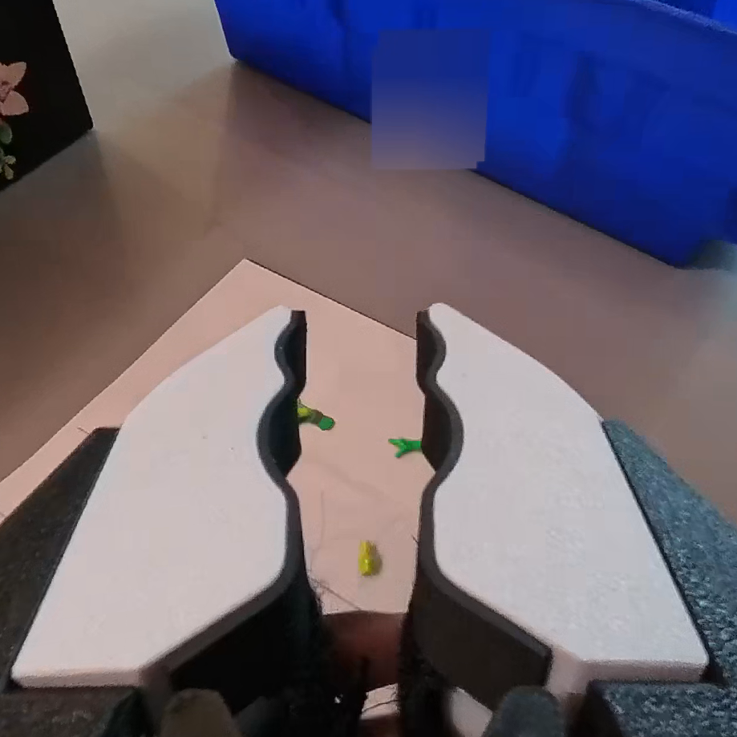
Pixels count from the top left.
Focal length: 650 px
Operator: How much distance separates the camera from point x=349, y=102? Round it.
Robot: 32 cm.
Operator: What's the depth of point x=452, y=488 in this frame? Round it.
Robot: 8 cm.
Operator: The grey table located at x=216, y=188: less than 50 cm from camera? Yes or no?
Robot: Yes.
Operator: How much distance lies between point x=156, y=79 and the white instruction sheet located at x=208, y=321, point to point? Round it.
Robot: 18 cm.
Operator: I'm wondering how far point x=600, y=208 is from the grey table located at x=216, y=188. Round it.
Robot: 17 cm.
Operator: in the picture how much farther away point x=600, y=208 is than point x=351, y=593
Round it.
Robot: 8 cm.
